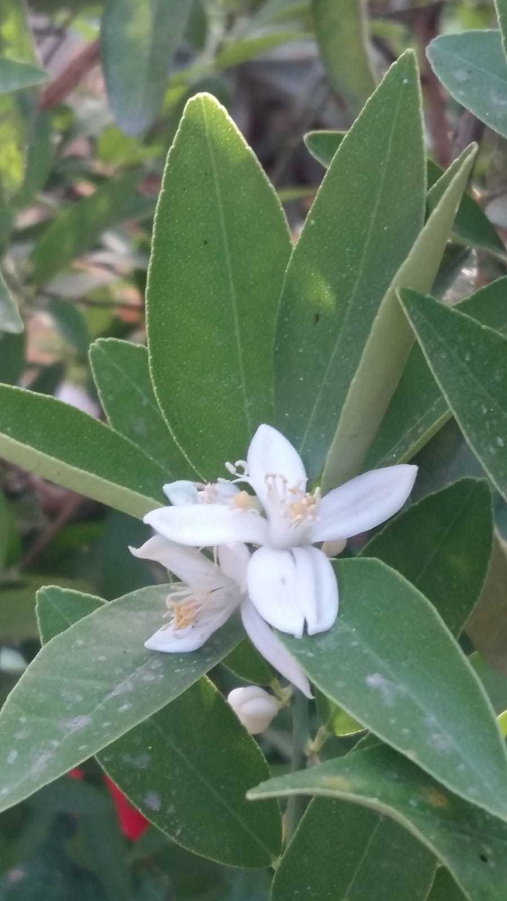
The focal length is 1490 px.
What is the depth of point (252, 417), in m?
0.203
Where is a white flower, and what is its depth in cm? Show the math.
Pixel: (283, 528)
Edge pixels: (145, 520), (388, 517)
Span in the image = √((388 - 145)² + (520 - 517)²) = 243 px
Physical span ≈ 3.1 cm
Distance from the camera = focal length · physical span / span in the image = 1490 · 3.1 / 243 = 19.0 cm
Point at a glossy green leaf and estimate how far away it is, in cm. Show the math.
Pixel: (347, 262)
Edge pixels: (311, 478), (409, 53)
Span in the image = √((409 - 311)² + (478 - 53)²) = 436 px
Physical span ≈ 5.8 cm
Distance from the camera = focal length · physical span / span in the image = 1490 · 5.8 / 436 = 19.8 cm
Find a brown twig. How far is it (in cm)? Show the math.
Pixel: (70, 76)
Edge pixels: (41, 108), (99, 44)
Span in the image = √((99 - 41)² + (108 - 44)²) = 86 px
Physical span ≈ 2.1 cm
Distance from the camera = focal length · physical span / span in the image = 1490 · 2.1 / 86 = 36.4 cm
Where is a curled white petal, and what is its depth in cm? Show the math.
Pixel: (208, 525)
Edge pixels: (143, 521), (267, 528)
Span in the image = √((267 - 143)² + (528 - 521)²) = 124 px
Physical span ≈ 1.6 cm
Distance from the camera = focal length · physical span / span in the image = 1490 · 1.6 / 124 = 19.2 cm
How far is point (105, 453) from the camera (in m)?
0.204
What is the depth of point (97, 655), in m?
0.186
